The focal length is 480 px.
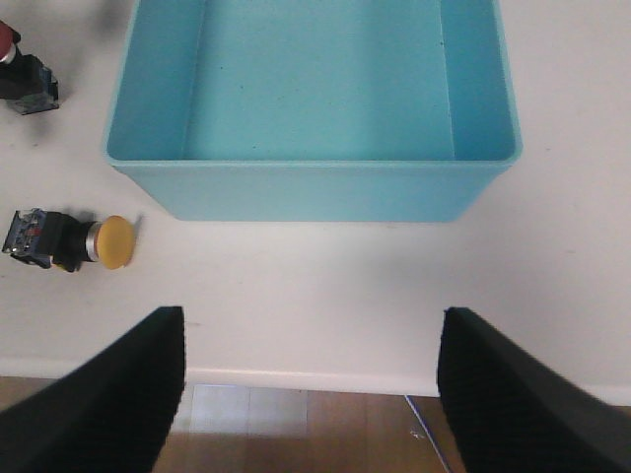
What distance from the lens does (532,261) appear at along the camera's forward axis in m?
0.36

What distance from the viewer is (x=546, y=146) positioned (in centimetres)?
39.6

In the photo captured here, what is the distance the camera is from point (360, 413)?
103.4 cm

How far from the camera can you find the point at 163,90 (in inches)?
14.78

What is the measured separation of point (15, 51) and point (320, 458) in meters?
0.91

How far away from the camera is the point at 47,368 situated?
34.8 cm

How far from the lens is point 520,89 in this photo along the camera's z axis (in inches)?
16.36

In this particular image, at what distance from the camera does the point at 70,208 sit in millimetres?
393

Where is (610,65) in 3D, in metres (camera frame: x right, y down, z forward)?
(0.256, -0.137, 0.421)

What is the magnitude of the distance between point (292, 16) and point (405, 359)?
0.32m

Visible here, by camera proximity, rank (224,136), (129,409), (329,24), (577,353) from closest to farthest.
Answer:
1. (129,409)
2. (577,353)
3. (224,136)
4. (329,24)

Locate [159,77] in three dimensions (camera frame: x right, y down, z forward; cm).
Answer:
(-11.5, -11.1, 36.8)

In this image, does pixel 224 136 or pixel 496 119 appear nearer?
pixel 496 119

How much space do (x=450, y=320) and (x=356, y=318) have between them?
24.6 cm

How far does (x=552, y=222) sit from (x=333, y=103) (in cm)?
19.9

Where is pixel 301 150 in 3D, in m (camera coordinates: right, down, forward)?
(-0.009, -0.062, 0.403)

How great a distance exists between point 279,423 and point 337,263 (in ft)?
2.54

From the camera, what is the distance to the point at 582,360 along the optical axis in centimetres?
33.7

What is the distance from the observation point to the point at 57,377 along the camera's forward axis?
35.1 cm

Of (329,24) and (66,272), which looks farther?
(329,24)

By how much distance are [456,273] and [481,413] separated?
27.7 centimetres

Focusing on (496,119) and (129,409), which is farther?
(496,119)

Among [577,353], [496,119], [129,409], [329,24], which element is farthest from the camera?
[329,24]
